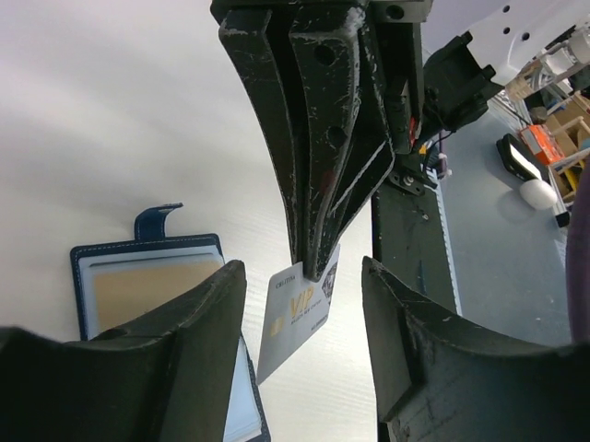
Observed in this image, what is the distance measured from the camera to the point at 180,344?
7.1 cm

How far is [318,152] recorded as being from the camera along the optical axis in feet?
0.50

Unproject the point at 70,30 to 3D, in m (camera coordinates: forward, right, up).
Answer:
(0.296, -0.191, 0.159)

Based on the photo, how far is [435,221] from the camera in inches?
19.06

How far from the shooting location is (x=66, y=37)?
29.2 centimetres

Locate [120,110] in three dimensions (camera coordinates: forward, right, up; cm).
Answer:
(29.2, -14.7, 9.1)

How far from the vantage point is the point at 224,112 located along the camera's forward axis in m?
0.36

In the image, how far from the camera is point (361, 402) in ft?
1.01

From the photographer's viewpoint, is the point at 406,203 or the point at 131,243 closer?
the point at 131,243

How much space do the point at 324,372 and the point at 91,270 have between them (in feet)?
0.63

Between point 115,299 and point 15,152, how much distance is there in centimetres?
12.0

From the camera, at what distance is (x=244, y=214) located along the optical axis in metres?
0.32

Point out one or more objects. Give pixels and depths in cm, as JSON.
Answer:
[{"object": "credit card", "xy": [295, 318], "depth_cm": 18.3}]

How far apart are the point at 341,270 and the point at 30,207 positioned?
25.7 cm

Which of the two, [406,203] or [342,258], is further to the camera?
[406,203]

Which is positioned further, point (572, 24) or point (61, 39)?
point (572, 24)

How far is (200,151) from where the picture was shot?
321mm
